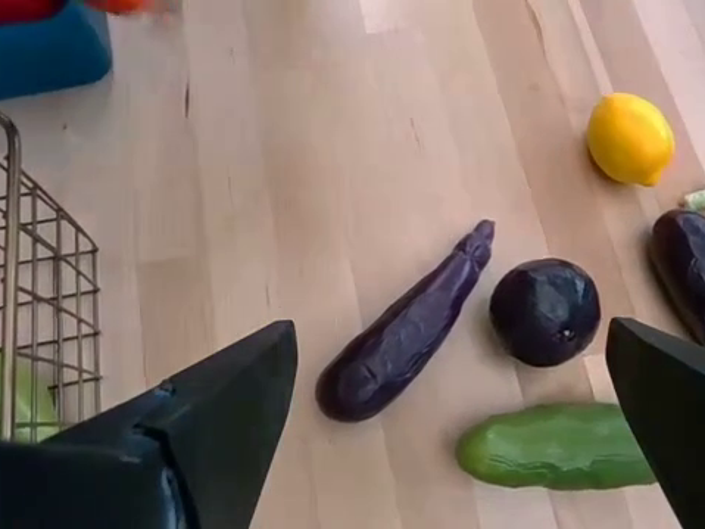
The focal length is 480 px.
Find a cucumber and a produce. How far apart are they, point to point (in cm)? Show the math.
Cucumber: pixel (554, 447), depth: about 26.9 cm
Produce: pixel (543, 301), depth: about 28.1 cm
Gap in the image plane: about 8.2 cm
Depth gap = 28.1 - 26.9 = 1.2 cm
Straight-line distance = sqrt(gap in the image plane^2 + depth gap^2) = sqrt(8.2^2 + 1.2^2) = 8.3 cm
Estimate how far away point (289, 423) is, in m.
0.298
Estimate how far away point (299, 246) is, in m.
0.333
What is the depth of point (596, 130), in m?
0.349
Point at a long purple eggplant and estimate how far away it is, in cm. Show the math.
Pixel: (383, 358)
Opposite edges: (328, 414), (491, 251)
Size in the image = sqrt((491 - 328)^2 + (414 - 251)^2) = 231 px
True size: about 14.9 cm
Distance = focal length * true size / size in the image = 480 * 14.9 / 231 = 31.0 cm
